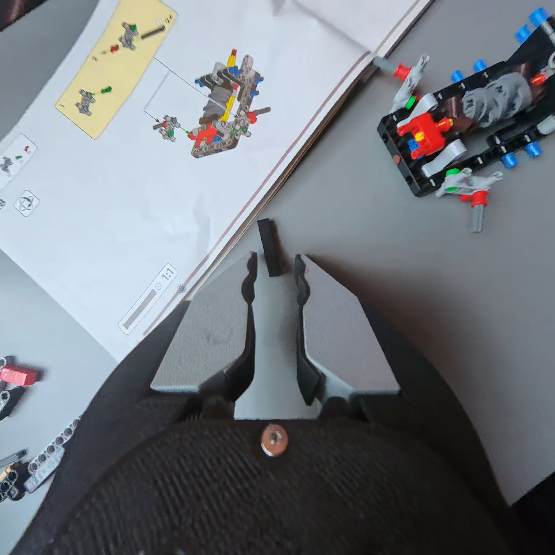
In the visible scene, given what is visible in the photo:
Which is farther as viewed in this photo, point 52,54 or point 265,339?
point 52,54

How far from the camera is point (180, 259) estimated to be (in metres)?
0.158

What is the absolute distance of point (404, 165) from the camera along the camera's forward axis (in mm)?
146

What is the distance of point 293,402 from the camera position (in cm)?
14.8

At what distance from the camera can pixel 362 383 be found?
0.065 meters

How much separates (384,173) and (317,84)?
2.81 inches

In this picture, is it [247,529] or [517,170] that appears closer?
[247,529]

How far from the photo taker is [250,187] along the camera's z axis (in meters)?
0.153

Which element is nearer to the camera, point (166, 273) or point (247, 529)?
point (247, 529)

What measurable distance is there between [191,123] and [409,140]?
0.477 ft

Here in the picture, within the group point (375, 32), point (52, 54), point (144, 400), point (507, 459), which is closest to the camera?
point (144, 400)

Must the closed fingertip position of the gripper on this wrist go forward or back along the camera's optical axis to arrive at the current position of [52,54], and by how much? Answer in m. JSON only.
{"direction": "forward", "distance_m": 0.032}

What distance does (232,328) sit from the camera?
0.082 m

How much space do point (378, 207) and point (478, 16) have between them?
5.90 inches

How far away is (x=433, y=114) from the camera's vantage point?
0.436 ft

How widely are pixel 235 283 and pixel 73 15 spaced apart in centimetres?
26.9

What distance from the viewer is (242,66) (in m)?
0.159

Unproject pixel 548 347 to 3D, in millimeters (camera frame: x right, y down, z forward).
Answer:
(162, 41, 139)

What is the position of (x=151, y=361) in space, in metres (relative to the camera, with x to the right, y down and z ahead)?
(-0.038, 0.025, 0.070)

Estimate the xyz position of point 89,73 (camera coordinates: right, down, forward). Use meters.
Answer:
(-0.141, -0.153, 0.175)

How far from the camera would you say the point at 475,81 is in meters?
0.148

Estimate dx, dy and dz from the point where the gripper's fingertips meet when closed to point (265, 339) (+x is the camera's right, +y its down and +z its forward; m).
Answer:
(-0.008, 0.056, 0.001)

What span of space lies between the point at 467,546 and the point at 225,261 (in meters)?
0.150

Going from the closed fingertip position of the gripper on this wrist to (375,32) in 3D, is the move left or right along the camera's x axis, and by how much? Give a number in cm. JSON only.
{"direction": "right", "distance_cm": 6.8}

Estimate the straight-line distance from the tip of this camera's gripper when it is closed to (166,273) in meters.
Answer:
0.077

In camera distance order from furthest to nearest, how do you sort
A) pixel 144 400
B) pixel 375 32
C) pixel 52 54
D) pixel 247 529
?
pixel 52 54 → pixel 375 32 → pixel 144 400 → pixel 247 529

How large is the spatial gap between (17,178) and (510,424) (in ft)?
1.220
